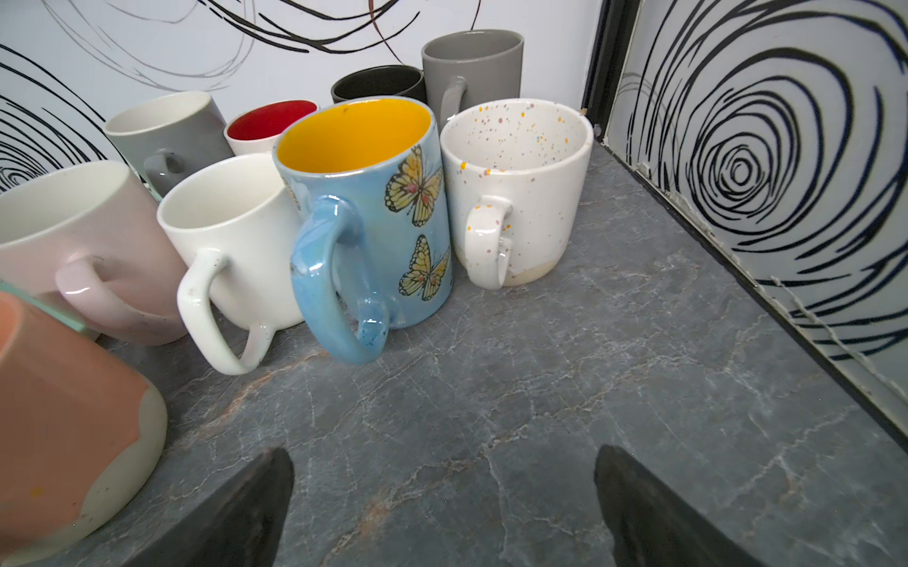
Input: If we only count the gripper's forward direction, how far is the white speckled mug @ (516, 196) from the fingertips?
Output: 10.9 cm
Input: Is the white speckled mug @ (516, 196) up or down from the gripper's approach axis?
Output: up
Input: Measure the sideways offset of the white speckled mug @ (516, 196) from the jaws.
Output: right: 3.7 cm
